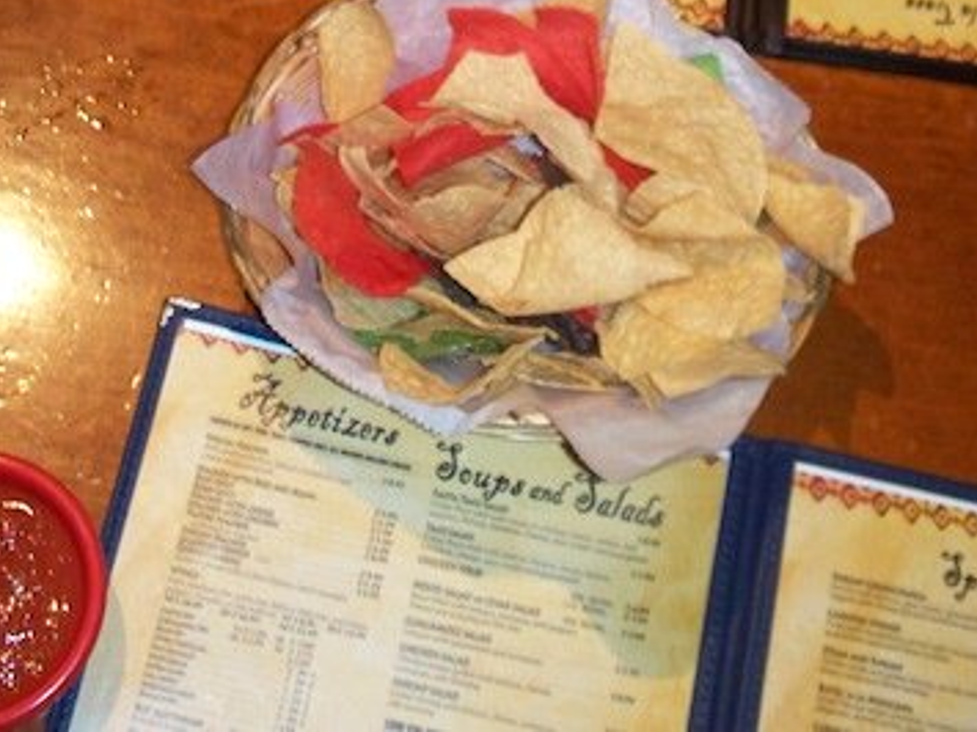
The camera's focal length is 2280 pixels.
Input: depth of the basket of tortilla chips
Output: approximately 867 millimeters
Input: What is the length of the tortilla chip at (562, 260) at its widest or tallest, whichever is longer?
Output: approximately 84 millimeters
